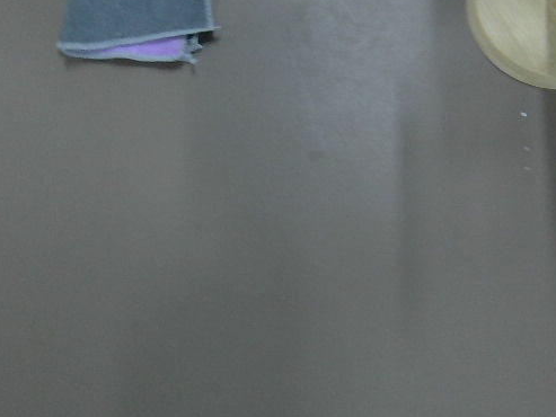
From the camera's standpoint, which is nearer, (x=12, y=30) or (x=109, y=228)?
(x=109, y=228)

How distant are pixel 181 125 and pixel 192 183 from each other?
51mm

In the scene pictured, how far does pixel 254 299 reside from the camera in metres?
0.41

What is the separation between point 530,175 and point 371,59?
16.3 cm

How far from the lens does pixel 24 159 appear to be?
1.472ft

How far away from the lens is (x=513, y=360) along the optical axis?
0.39 metres

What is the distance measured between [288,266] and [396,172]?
11.6cm

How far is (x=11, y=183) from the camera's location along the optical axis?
445 millimetres

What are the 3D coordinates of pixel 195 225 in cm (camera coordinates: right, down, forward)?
(-6.6, 1.4, 42.6)

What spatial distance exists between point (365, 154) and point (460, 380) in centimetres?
19.0

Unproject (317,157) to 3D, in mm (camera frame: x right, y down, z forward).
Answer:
(33, -42, 430)

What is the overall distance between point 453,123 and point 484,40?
0.08 metres

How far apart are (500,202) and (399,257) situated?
0.09m

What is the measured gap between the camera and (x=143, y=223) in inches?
16.91

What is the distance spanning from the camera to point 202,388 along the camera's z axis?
40.0cm

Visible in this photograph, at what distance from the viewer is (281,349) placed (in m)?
0.40

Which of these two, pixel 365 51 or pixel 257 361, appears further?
pixel 365 51

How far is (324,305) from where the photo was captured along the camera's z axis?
15.97 inches

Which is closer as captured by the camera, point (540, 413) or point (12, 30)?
point (540, 413)

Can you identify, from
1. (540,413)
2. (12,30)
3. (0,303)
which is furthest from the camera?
(12,30)

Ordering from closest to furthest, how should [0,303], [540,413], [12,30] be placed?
1. [540,413]
2. [0,303]
3. [12,30]

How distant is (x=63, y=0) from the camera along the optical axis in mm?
476

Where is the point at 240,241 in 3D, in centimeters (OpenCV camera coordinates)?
(-3.0, 2.7, 42.1)
